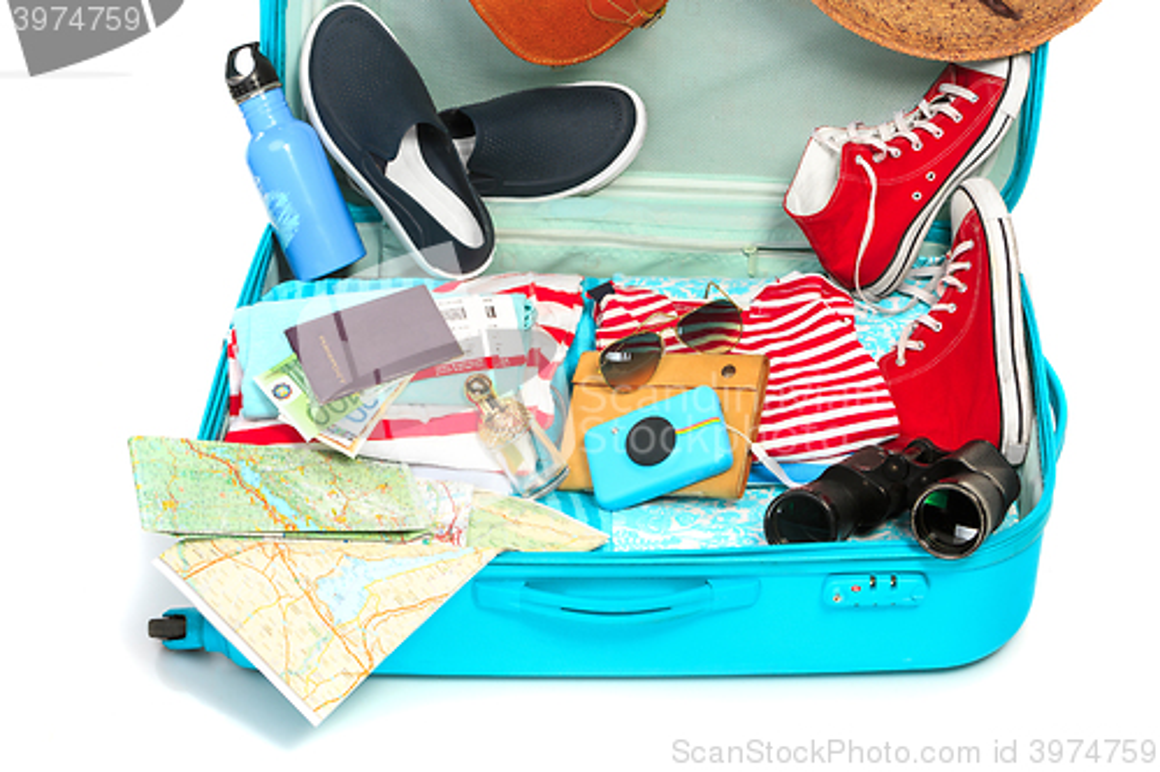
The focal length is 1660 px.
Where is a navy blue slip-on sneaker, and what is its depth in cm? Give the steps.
Pixel: (548, 140)
Edges: (460, 151), (646, 126)
Apparent size = √((646 - 460)² + (151 - 126)²) = 188 px
Real size ≈ 16.9 cm
Depth = focal length · real size / apparent size = 1660 · 16.9 / 188 = 149.2 cm
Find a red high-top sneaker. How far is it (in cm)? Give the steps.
Pixel: (968, 339)
Edges: (954, 448), (984, 179)
Apparent size = √((984 - 954)² + (448 - 179)²) = 271 px
Real size ≈ 22.2 cm
Depth = focal length · real size / apparent size = 1660 · 22.2 / 271 = 136.0 cm
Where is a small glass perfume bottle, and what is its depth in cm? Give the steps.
Pixel: (516, 441)
Edges: (472, 376), (551, 490)
Apparent size = √((551 - 472)² + (490 - 376)²) = 139 px
Real size ≈ 10.9 cm
Depth = focal length · real size / apparent size = 1660 · 10.9 / 139 = 130.2 cm
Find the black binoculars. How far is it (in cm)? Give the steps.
Pixel: (896, 490)
Edges: (766, 511), (1019, 485)
Apparent size = √((1019 - 766)² + (511 - 485)²) = 254 px
Real size ≈ 18.3 cm
Depth = focal length · real size / apparent size = 1660 · 18.3 / 254 = 119.6 cm
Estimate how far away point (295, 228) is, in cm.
143.1
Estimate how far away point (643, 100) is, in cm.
149.8
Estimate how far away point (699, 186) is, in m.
1.51
